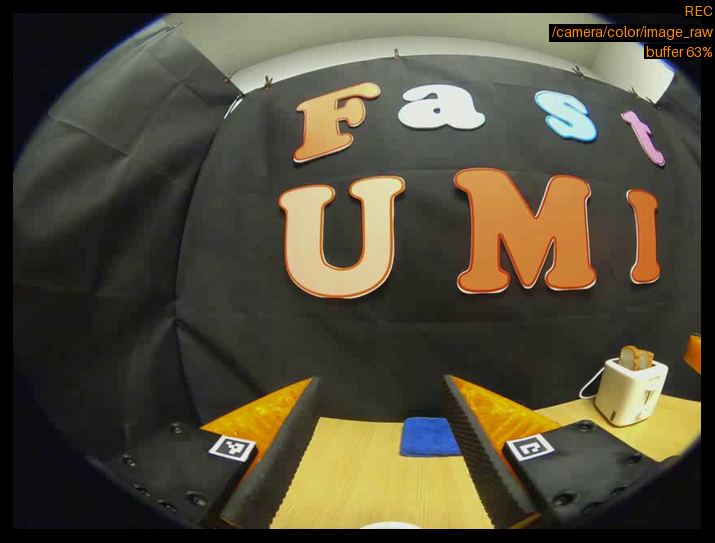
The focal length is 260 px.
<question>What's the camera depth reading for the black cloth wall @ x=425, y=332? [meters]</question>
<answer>The depth of the black cloth wall @ x=425, y=332 is 0.550m.</answer>
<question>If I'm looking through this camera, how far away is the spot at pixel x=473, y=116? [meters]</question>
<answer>Measured from the camera, the spot at pixel x=473, y=116 is 0.519m away.</answer>
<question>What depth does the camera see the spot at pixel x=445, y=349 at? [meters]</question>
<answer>From where the picture was taken, the spot at pixel x=445, y=349 is about 0.540m away.</answer>
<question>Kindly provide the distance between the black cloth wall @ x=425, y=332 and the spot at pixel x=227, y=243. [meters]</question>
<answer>The black cloth wall @ x=425, y=332 and the spot at pixel x=227, y=243 are 0.560m apart.</answer>
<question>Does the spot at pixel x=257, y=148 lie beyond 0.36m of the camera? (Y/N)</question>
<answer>Y</answer>
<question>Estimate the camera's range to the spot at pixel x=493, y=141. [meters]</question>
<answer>The spot at pixel x=493, y=141 has a depth from the camera of 0.506m.</answer>
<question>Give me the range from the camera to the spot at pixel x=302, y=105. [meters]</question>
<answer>By my estimate, the spot at pixel x=302, y=105 is 0.622m from the camera.</answer>
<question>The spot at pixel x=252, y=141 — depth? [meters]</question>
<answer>The camera sees the spot at pixel x=252, y=141 at a depth of 0.641m.</answer>
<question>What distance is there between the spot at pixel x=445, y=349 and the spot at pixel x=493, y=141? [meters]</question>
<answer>Measured point to point, the spot at pixel x=445, y=349 and the spot at pixel x=493, y=141 are 0.595m apart.</answer>
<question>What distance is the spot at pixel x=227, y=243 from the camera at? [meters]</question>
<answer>The picture puts the spot at pixel x=227, y=243 at a depth of 0.629m.</answer>
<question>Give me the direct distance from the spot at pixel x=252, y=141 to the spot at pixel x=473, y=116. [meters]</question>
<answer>As the crow flies, the spot at pixel x=252, y=141 to the spot at pixel x=473, y=116 is 0.631m.</answer>
